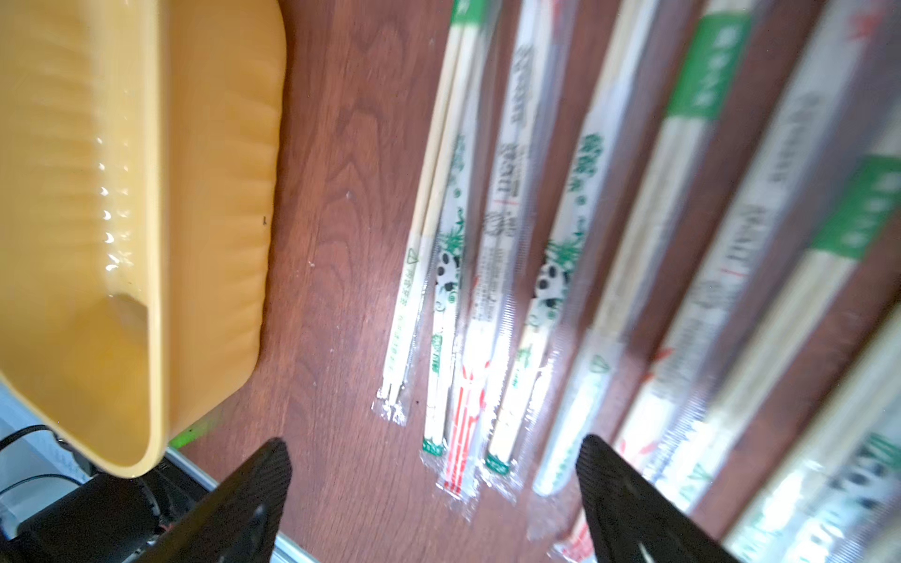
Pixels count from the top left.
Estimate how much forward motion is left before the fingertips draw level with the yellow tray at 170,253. 5.1 centimetres ahead.
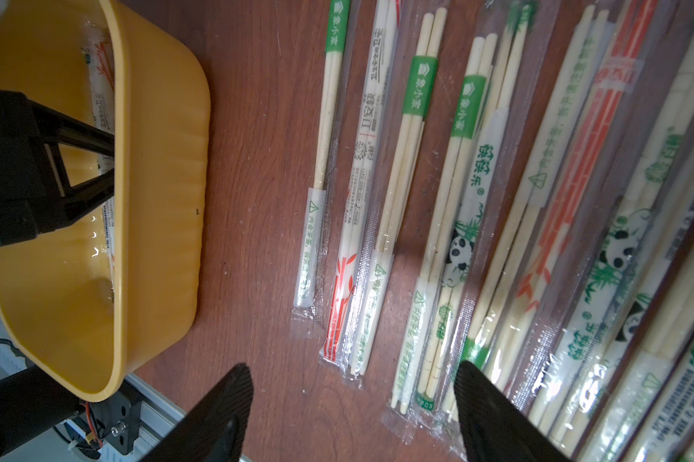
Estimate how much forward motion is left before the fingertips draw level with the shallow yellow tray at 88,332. 9.8 centimetres ahead.
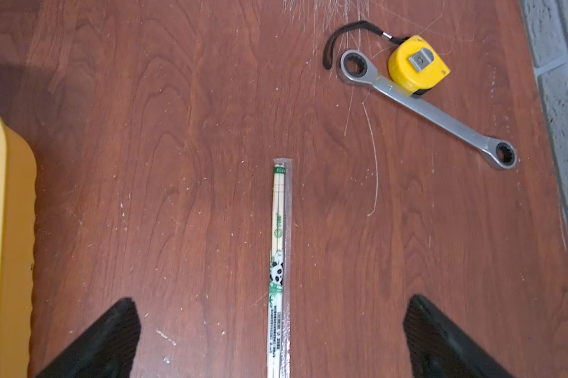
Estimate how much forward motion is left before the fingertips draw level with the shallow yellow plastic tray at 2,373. 3.7 centimetres ahead.
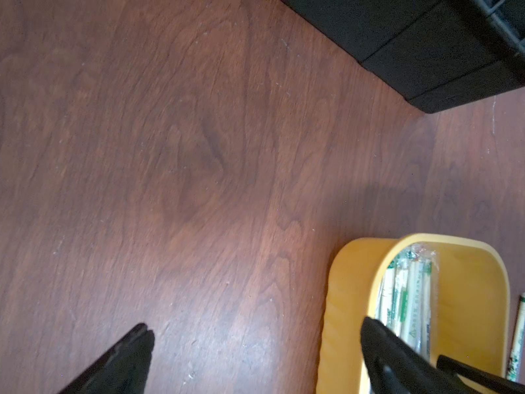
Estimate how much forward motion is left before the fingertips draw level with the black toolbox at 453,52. 14.1 centimetres ahead.
